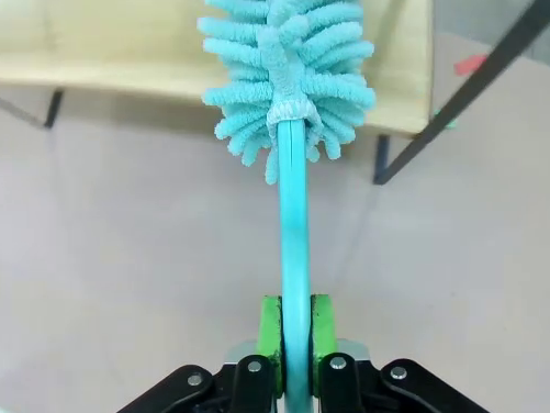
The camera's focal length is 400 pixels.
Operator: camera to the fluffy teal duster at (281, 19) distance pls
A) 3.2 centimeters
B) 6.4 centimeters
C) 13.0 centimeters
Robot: C
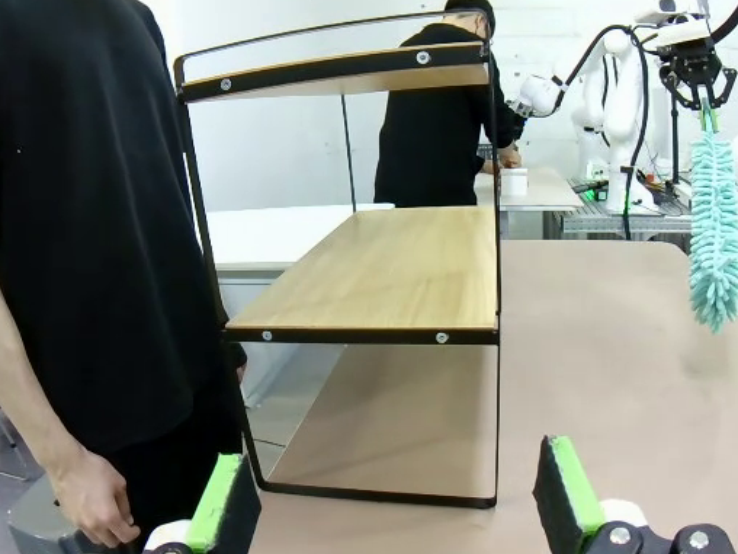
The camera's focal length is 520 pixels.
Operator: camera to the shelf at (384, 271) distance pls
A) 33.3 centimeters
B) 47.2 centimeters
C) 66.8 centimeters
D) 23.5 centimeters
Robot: B
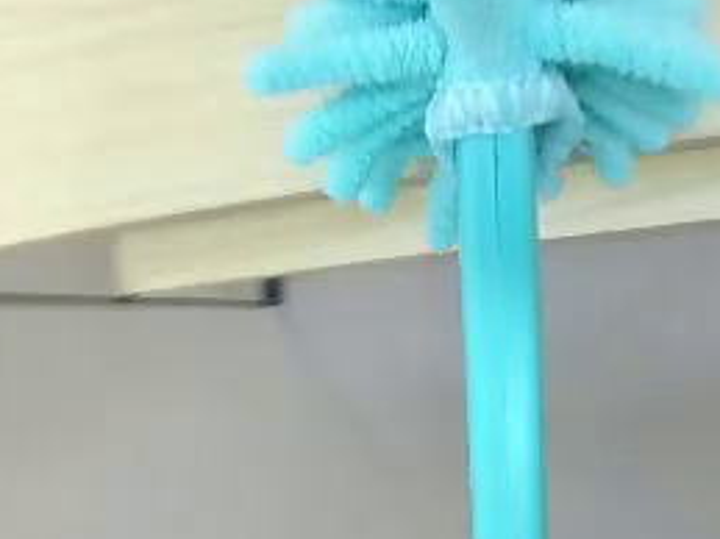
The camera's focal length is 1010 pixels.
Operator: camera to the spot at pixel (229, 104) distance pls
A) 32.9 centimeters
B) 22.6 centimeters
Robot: B
